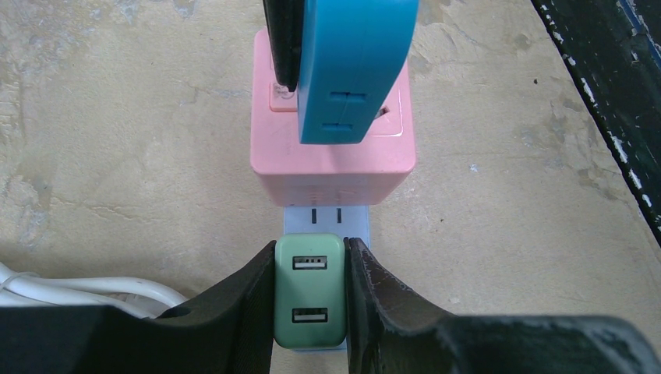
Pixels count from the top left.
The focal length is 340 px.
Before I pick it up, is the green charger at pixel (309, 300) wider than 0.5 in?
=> Yep
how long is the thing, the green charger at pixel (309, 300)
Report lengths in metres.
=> 0.039 m
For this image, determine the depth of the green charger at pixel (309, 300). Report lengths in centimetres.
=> 11.8 cm
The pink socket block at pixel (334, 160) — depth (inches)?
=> 4.6 in
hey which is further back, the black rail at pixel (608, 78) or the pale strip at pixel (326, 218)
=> The black rail
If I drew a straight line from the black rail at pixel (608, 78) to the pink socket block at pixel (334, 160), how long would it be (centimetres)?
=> 23.5 cm
